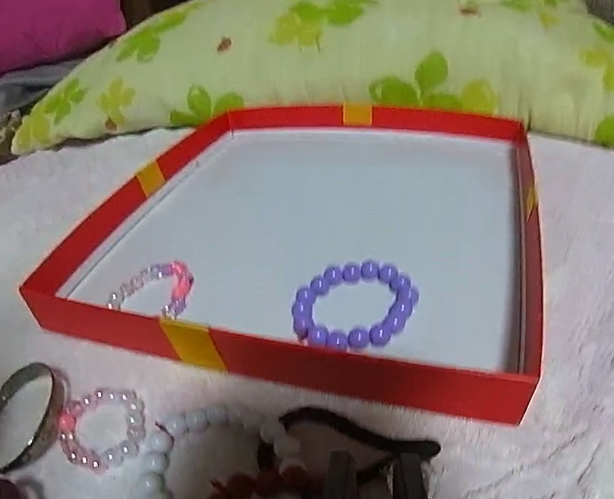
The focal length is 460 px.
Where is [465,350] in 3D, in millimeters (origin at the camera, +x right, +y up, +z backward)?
(68, -42, -186)

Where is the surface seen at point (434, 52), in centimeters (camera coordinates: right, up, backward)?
(11.2, 19.1, -39.5)

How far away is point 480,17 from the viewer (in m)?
0.385

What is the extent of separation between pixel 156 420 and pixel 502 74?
0.394 metres

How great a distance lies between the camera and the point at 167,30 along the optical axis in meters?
0.517

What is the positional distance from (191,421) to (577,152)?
0.384 metres

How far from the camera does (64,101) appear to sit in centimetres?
55.9

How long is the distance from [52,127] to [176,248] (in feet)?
1.387

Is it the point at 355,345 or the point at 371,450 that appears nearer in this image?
the point at 371,450

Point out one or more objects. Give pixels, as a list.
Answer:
- dark hair tie (413, 443)

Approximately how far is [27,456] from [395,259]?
211mm

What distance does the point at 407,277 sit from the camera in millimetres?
220

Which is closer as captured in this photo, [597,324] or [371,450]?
[371,450]

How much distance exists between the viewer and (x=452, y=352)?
186mm

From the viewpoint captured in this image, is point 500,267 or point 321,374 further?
point 500,267

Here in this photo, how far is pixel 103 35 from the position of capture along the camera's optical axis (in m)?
0.756

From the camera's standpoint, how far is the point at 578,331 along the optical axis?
19.4 cm

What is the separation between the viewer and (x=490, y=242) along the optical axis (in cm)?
24.6
